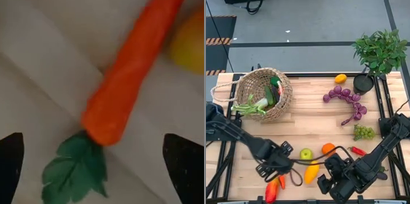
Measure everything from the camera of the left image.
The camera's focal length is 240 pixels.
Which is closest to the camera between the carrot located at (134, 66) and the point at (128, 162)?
The carrot located at (134, 66).
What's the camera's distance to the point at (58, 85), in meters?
0.203 meters.
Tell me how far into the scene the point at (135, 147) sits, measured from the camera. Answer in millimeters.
221 millimeters.
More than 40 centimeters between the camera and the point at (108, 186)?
No.
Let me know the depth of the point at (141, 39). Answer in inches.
6.9 inches.
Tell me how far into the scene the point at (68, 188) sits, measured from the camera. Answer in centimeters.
18.0 centimeters.
